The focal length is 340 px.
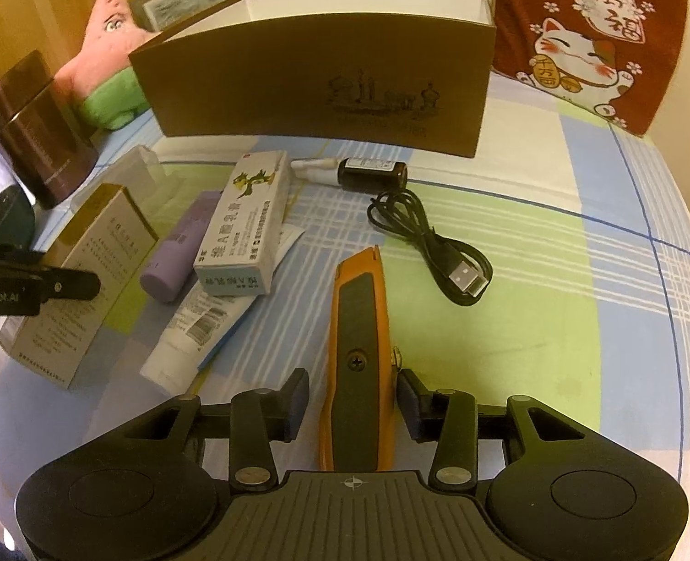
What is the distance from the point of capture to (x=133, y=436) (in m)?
0.065

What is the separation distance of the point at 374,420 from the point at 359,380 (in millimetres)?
18

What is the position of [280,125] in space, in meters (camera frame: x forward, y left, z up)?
(0.292, 0.060, 0.144)

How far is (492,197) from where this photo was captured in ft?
0.771

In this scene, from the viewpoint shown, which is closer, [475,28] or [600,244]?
[475,28]

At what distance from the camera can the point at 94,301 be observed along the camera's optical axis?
195 mm

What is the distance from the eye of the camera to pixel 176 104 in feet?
0.958

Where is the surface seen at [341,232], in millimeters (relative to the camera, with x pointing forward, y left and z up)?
(229, 2, 32)

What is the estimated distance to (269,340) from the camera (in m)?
0.189

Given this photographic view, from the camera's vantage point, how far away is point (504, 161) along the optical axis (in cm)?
25.7

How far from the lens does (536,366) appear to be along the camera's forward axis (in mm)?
162

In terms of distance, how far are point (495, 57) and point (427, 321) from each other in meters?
0.374

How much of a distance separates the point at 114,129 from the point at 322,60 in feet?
1.189

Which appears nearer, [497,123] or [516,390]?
[516,390]

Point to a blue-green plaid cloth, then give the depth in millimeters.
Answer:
[559,262], 198 millimeters

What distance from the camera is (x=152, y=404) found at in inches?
6.72

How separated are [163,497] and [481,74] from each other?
0.875 feet

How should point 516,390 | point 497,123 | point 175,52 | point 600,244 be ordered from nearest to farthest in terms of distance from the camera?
1. point 516,390
2. point 600,244
3. point 175,52
4. point 497,123
